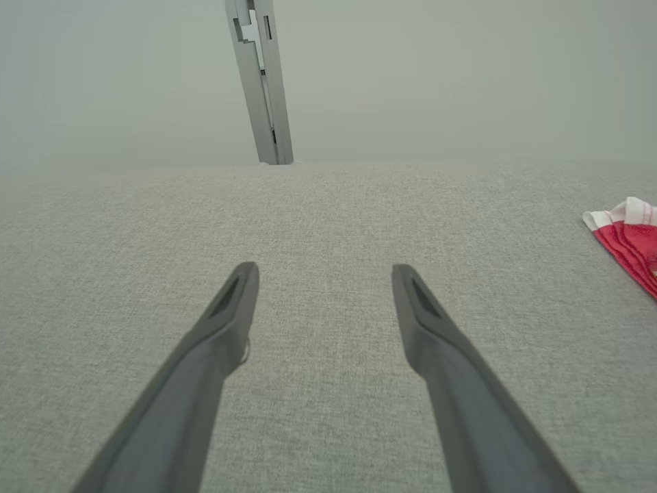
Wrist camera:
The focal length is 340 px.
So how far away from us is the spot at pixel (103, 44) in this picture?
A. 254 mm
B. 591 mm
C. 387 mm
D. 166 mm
B. 591 mm
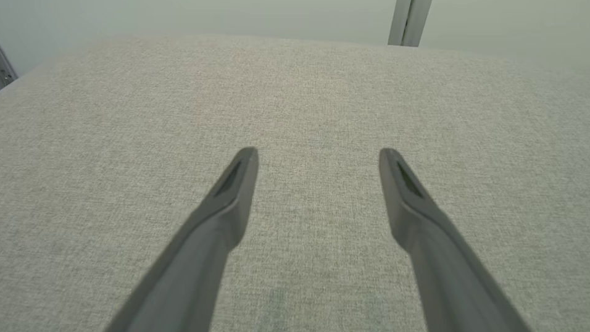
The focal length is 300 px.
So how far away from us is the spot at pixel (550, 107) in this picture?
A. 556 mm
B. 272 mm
B. 272 mm
